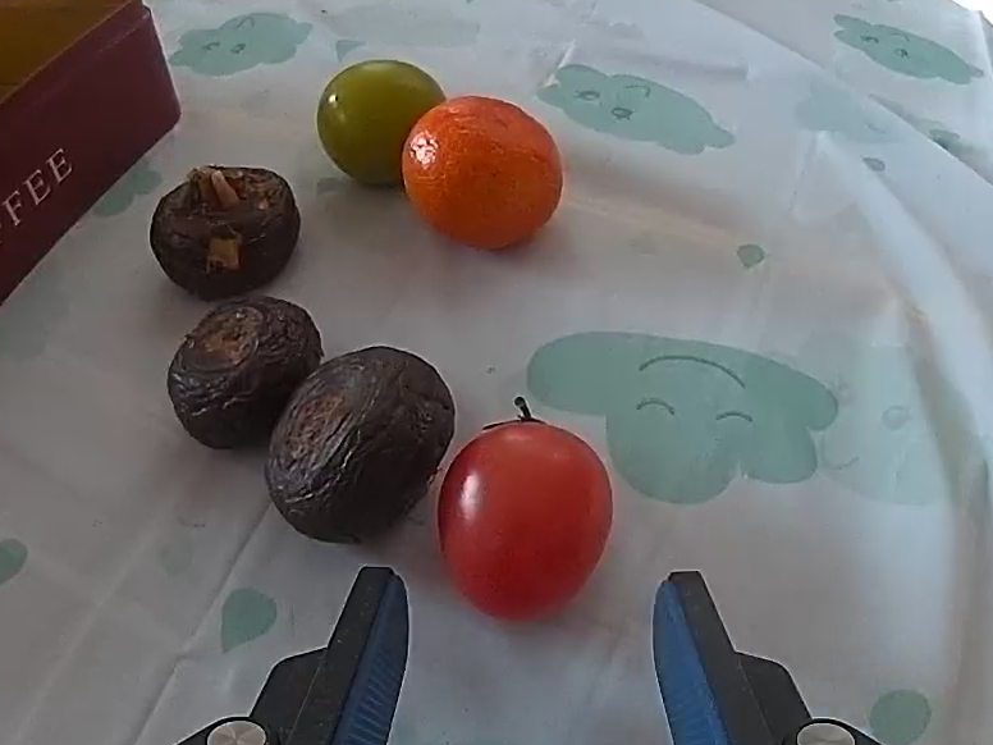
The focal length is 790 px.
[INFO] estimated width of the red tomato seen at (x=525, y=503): 0.030 m
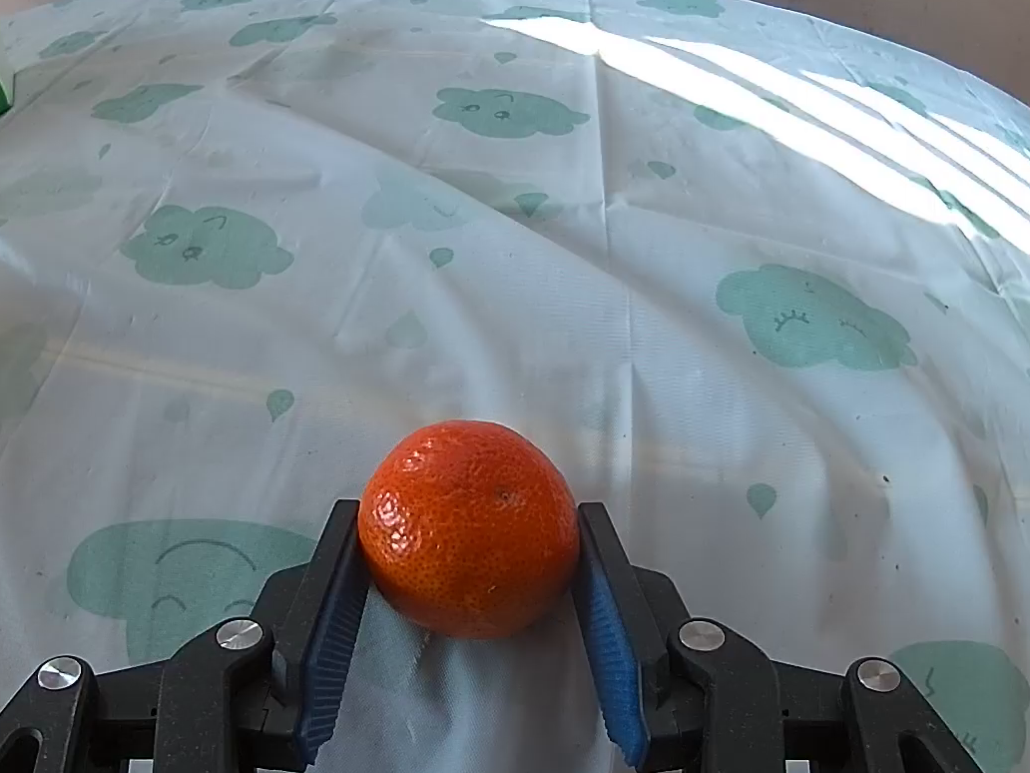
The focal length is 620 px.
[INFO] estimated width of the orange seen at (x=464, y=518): 0.038 m
